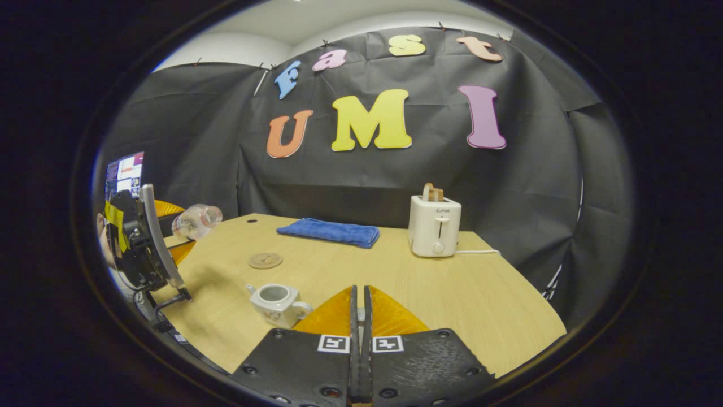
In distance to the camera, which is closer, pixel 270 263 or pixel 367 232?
pixel 270 263

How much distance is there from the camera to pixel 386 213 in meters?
0.719

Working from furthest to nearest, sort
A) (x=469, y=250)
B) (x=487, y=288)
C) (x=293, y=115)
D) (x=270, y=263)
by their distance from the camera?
(x=293, y=115), (x=469, y=250), (x=270, y=263), (x=487, y=288)

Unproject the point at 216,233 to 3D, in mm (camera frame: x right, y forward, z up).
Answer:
(-602, 553, -115)

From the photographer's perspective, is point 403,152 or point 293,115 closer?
point 403,152

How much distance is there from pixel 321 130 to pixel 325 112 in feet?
0.405

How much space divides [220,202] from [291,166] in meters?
0.619

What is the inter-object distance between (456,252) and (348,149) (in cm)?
62.1

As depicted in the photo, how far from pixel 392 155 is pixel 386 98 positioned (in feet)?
0.999

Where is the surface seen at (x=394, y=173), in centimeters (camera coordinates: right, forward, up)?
(12.1, 67.4, 15.1)

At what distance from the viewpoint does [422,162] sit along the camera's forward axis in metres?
0.620

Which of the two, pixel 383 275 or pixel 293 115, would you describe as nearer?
pixel 383 275

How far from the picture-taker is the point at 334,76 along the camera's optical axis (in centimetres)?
73.9

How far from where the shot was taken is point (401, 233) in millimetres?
661

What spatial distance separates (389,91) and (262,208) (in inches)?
39.20

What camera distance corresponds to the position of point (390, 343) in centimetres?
6.0

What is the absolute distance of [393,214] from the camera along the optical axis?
708 mm

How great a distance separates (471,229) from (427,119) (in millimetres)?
516

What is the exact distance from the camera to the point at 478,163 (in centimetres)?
52.9

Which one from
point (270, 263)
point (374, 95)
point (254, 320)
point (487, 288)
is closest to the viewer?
point (254, 320)

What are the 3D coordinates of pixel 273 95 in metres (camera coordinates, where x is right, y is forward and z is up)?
(-0.645, 0.933, 0.926)

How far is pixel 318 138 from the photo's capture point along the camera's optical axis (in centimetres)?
80.7

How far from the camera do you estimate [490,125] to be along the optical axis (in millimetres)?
452
